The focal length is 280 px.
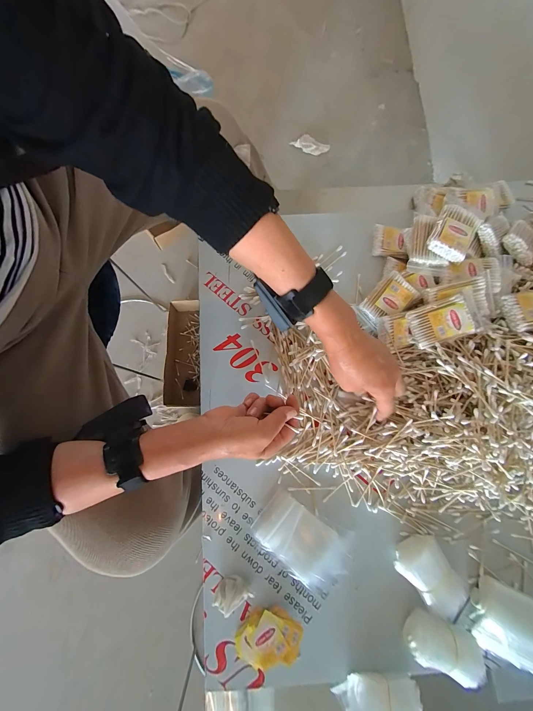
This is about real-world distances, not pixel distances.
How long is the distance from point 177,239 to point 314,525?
3.038 feet

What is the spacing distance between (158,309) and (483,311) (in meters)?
0.857

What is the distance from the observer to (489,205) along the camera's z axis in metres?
0.441

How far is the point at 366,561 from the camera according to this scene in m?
0.381

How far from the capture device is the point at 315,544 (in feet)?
1.217

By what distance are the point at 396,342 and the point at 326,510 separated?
263mm

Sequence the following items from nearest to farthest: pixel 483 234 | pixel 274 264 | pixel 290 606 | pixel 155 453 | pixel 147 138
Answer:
pixel 147 138 < pixel 274 264 < pixel 155 453 < pixel 290 606 < pixel 483 234

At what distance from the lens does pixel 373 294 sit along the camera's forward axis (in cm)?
42.4

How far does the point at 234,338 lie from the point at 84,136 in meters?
0.293

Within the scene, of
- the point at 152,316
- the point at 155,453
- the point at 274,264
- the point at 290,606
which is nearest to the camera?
the point at 274,264

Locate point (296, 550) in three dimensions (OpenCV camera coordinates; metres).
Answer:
(0.040, 0.261, 0.370)

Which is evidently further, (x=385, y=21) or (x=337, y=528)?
(x=385, y=21)

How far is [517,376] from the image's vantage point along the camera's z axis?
0.348 meters

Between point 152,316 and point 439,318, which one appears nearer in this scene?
point 439,318

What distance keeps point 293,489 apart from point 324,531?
67 millimetres

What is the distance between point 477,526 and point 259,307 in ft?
1.461

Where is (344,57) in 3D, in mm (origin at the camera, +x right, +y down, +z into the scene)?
(334, -1269, 1178)

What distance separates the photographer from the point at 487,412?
337 mm

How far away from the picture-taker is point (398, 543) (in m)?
0.382

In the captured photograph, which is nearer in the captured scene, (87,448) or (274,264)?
(274,264)

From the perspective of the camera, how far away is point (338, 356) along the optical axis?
0.312m

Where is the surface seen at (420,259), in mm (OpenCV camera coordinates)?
(226, -140, 405)

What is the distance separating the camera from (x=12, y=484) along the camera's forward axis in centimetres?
25.7
